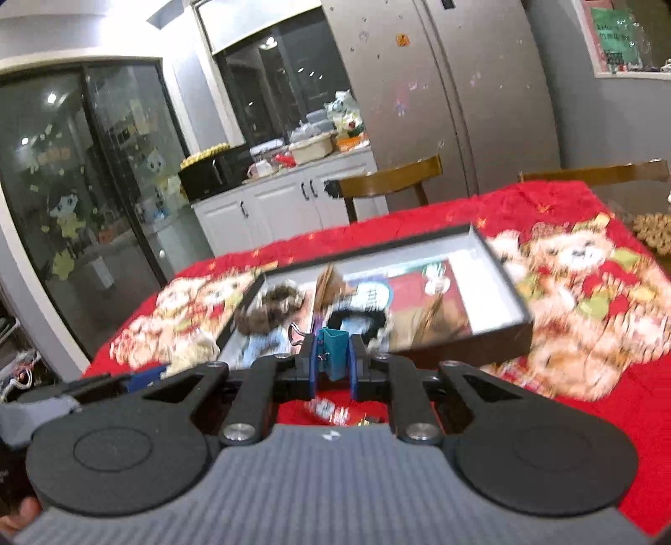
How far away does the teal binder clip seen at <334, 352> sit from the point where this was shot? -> 12.5 cm
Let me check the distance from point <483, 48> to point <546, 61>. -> 35.9 cm
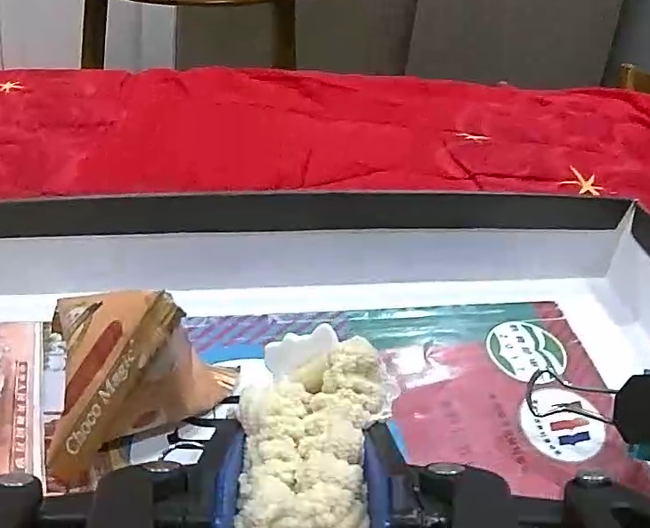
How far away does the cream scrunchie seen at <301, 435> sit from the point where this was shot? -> 14.7 cm
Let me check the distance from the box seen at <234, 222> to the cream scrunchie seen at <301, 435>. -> 10.4 cm
